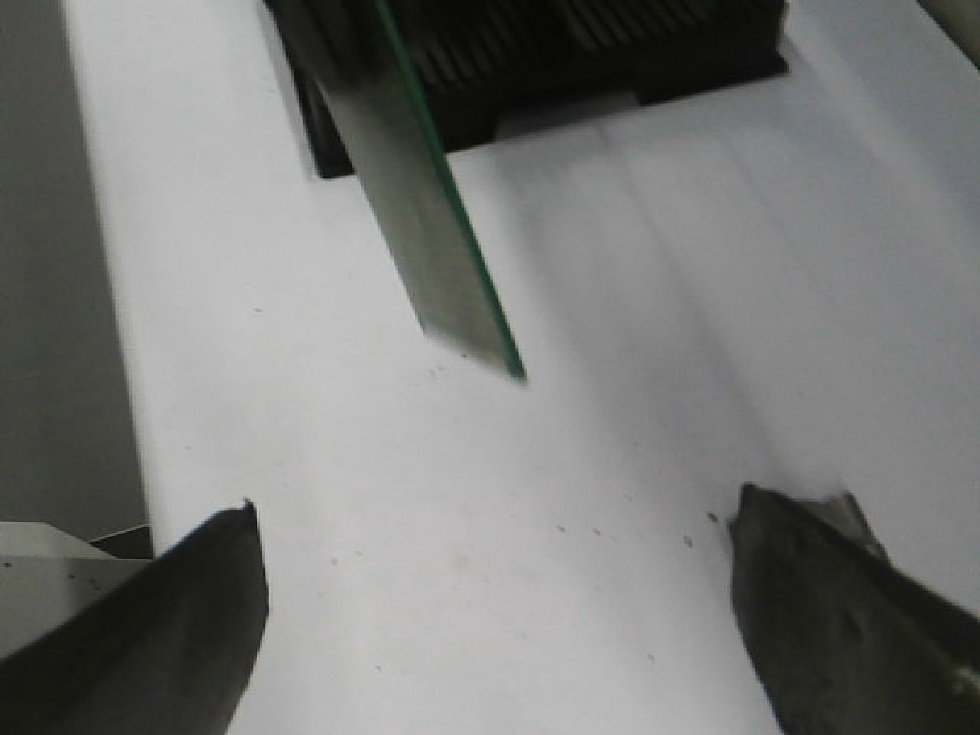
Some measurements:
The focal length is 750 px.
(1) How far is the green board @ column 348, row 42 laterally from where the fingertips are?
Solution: Left 3.3 centimeters
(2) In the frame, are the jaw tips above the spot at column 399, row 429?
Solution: No
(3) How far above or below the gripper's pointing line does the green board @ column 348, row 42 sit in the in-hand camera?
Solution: Up 7.6 centimeters
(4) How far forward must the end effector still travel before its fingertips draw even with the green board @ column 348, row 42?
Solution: 7.7 centimeters
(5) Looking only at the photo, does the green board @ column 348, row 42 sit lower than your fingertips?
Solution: No
